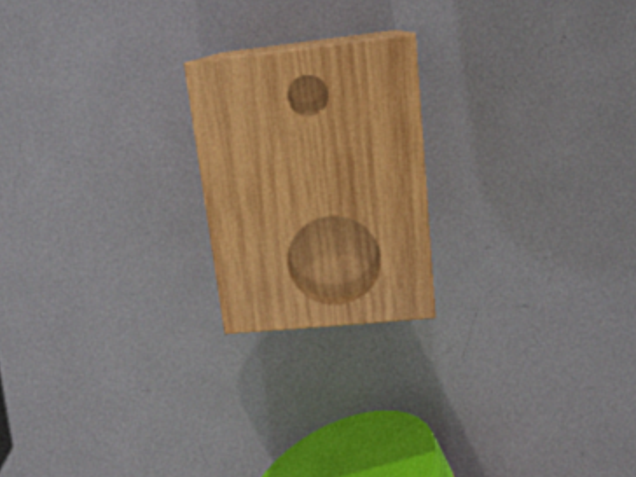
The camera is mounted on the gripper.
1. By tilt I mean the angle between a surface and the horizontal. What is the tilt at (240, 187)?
0 deg
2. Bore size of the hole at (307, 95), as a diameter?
10 mm
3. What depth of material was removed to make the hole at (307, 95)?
4 mm
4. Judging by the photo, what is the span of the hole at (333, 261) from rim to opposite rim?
23 mm
